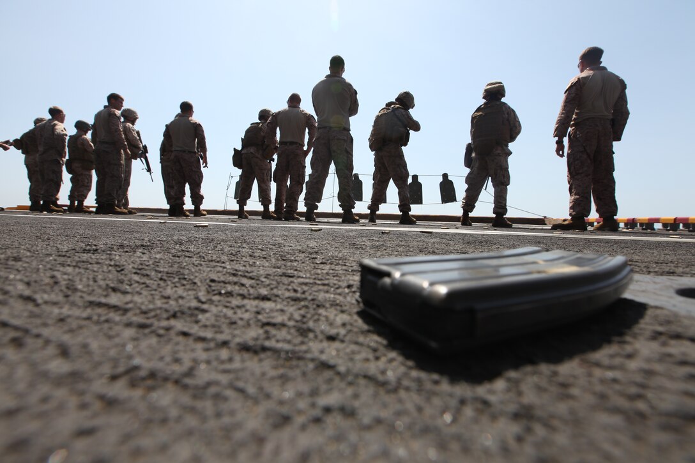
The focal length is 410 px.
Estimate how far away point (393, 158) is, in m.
4.854
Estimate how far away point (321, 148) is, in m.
4.597
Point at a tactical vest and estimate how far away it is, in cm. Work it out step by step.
Pixel: (488, 128)
Edge pixels: (484, 155), (492, 101)
Apparent size = sqrt((492 - 484)**2 + (155 - 101)**2) = 55 px
True size ~ 60.9 cm
Depth = focal length * true size / apparent size = 410 * 60.9 / 55 = 454.0 cm
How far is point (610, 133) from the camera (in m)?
3.996
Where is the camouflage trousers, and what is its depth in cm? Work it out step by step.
Pixel: (591, 168)
Edge pixels: (588, 216), (589, 119)
Apparent size = sqrt((589 - 588)**2 + (216 - 119)**2) = 97 px
True size ~ 95.3 cm
Depth = focal length * true size / apparent size = 410 * 95.3 / 97 = 402.8 cm
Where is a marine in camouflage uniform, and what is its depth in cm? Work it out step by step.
Pixel: (592, 140)
Edge pixels: (585, 228), (595, 46)
Apparent size = sqrt((595 - 585)**2 + (228 - 46)**2) = 182 px
True size ~ 179.4 cm
Depth = focal length * true size / apparent size = 410 * 179.4 / 182 = 404.1 cm
